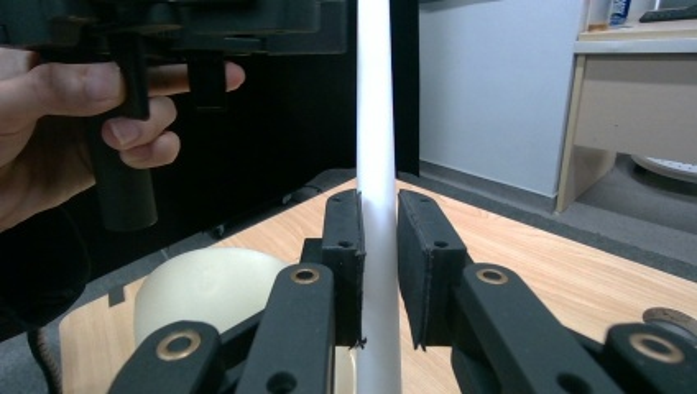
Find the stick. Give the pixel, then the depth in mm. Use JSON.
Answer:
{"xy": [377, 155], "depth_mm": 95}

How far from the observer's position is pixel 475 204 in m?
1.690

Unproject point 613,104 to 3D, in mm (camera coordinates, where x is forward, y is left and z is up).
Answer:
(1244, -934, 325)

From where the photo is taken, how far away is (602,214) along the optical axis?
58.09 inches

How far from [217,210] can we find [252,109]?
0.440 m

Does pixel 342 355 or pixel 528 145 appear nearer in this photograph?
pixel 342 355

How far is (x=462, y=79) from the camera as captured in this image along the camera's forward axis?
5.365 ft

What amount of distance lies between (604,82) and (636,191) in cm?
64.4

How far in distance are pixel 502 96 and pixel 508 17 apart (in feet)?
1.006

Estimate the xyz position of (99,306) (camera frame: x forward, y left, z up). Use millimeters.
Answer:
(513, 360, -159)

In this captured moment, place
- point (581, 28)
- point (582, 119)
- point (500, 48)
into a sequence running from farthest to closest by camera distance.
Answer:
1. point (500, 48)
2. point (582, 119)
3. point (581, 28)

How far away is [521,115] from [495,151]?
0.212m

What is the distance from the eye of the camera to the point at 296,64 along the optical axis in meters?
1.469

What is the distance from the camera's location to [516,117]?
59.63 inches

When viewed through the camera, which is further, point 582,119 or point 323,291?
point 582,119

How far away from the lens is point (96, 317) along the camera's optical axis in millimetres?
492

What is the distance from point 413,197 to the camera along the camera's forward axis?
0.308ft

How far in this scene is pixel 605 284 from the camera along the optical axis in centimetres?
41.8
